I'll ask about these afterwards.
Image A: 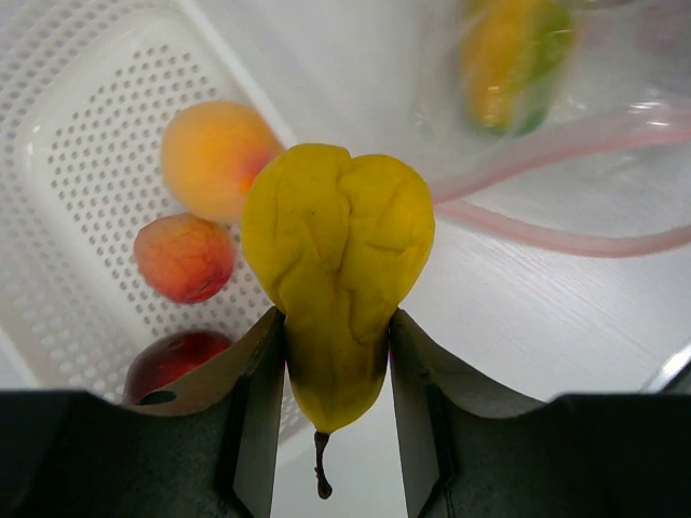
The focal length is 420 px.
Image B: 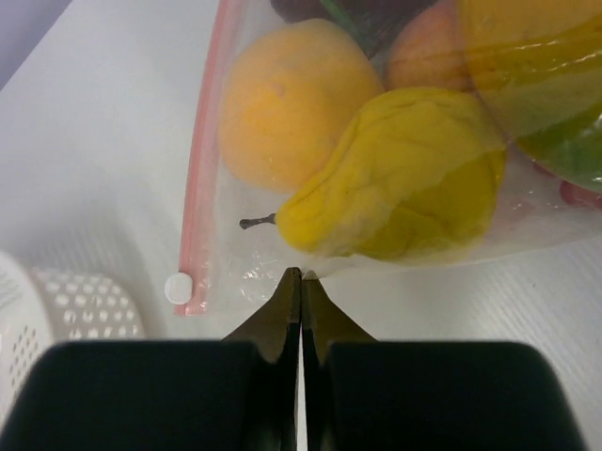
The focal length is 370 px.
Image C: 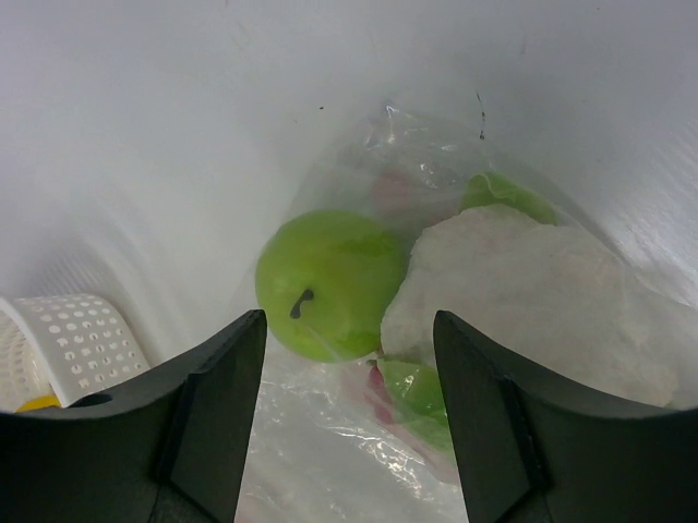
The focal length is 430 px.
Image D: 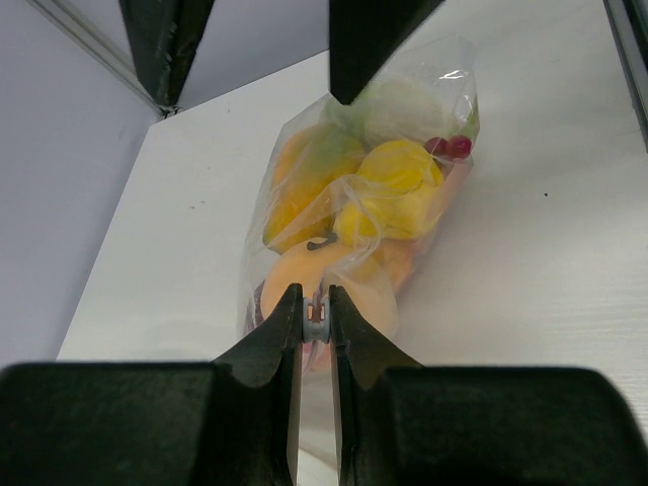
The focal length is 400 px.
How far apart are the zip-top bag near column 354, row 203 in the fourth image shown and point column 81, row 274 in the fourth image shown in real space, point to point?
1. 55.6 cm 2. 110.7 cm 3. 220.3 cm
1
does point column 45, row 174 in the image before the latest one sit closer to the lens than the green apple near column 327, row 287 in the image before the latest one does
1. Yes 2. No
2
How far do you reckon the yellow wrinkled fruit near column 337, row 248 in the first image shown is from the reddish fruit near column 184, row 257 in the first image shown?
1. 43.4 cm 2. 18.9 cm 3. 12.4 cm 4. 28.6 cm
2
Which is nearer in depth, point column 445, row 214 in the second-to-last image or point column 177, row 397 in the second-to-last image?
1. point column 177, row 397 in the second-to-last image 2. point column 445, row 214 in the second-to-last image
1
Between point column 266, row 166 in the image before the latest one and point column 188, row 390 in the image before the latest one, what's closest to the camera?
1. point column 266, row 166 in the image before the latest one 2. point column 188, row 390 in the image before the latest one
2
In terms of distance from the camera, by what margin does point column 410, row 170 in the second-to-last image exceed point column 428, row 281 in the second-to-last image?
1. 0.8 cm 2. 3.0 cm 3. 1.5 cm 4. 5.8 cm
4
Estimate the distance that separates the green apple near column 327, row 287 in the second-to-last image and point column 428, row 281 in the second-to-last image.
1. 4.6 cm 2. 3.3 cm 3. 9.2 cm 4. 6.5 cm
1
